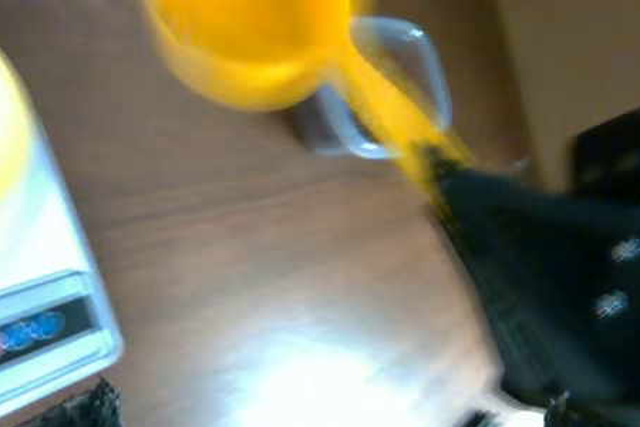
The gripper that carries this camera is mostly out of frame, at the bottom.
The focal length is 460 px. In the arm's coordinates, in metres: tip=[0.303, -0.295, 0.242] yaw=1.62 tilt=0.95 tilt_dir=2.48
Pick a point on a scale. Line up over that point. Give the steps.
Scale: at (2, 333)
Where the gripper would land: (64, 375)
Error right in the picture ≈ -0.034 m
Error up in the picture ≈ 0.023 m
Picture right, in the arm's axes = (cos(yaw), sin(yaw)) = (cos(1.62), sin(1.62)) = (-0.049, 0.999)
Picture up, in the arm's axes = (-sin(yaw), cos(yaw)) = (-0.999, -0.049)
Move = error right * picture right + error up * picture up = -0.034 * (-0.049, 0.999) + 0.023 * (-0.999, -0.049) = (-0.021, -0.035) m
Goal = tip + move = (0.303, -0.295) + (-0.021, -0.035) = (0.282, -0.330) m
Length of the move = sqrt((-0.021)^2 + (-0.035)^2) = 0.041 m
Already lined up (within 0.02 m)? 0.041 >= 0.02, so no
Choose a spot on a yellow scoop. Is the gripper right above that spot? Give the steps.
Yellow scoop: at (255, 50)
Where the gripper would land: (64, 375)
Error right in the picture ≈ -0.008 m, ignoring height (the point only appears right of the landing spot because of the viewpoint)
Error up in the picture ≈ 0.096 m
Picture right, in the arm's axes = (cos(yaw), sin(yaw)) = (cos(1.62), sin(1.62)) = (-0.049, 0.999)
Picture up, in the arm's axes = (-sin(yaw), cos(yaw)) = (-0.999, -0.049)
Move = error right * picture right + error up * picture up = -0.008 * (-0.049, 0.999) + 0.096 * (-0.999, -0.049) = (-0.096, -0.013) m
Goal = tip + move = (0.303, -0.295) + (-0.096, -0.013) = (0.207, -0.308) m
Length of the move = sqrt((-0.096)^2 + (-0.013)^2) = 0.097 m
Lined up (within 0.02 m)? 0.097 >= 0.02, so no
